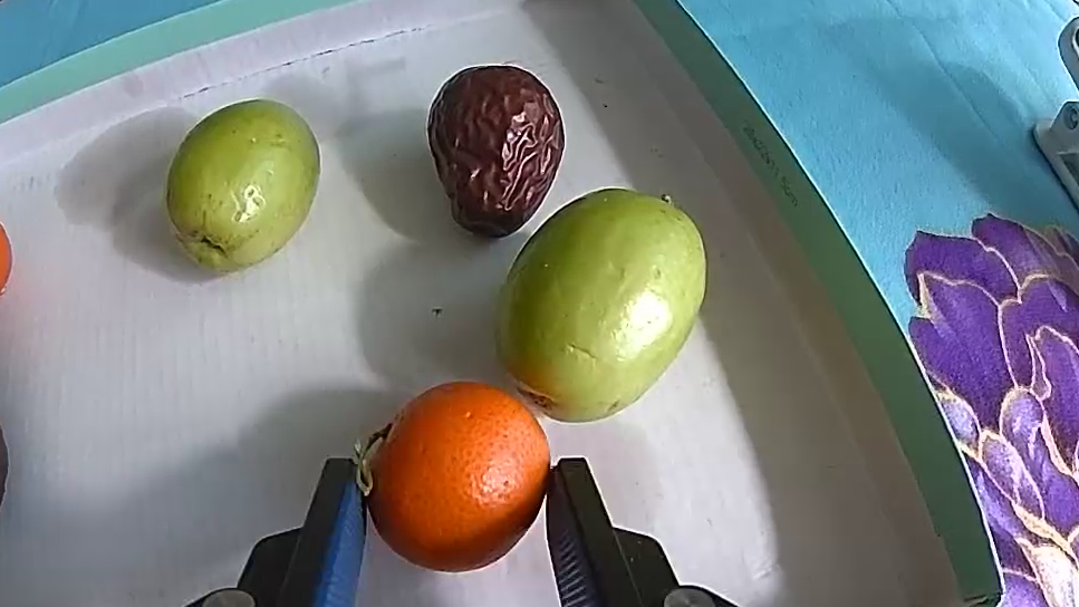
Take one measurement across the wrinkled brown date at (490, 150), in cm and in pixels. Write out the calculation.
Actual size ~ 3.3 cm
Edge pixels: (435, 167), (562, 129)
Apparent size = sqrt((562 - 435)**2 + (167 - 129)**2) = 133 px
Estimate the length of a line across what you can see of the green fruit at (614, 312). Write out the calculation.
Actual size ~ 3.6 cm
Edge pixels: (527, 241), (672, 359)
Apparent size = sqrt((672 - 527)**2 + (359 - 241)**2) = 187 px
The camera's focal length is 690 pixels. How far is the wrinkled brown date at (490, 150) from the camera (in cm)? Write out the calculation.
Depth = focal length * actual size / apparent size = 690 * 3.3 / 133 = 17.1 cm
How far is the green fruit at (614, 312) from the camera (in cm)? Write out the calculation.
Depth = focal length * actual size / apparent size = 690 * 3.6 / 187 = 13.3 cm
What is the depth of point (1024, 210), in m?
0.158
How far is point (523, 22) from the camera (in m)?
0.221
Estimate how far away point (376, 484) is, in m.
0.115
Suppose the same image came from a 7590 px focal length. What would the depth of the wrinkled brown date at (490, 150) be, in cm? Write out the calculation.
Depth = focal length * actual size / apparent size = 7590 * 3.3 / 133 = 188.3 cm
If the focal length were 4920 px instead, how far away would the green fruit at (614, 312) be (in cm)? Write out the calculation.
Depth = focal length * actual size / apparent size = 4920 * 3.6 / 187 = 94.7 cm
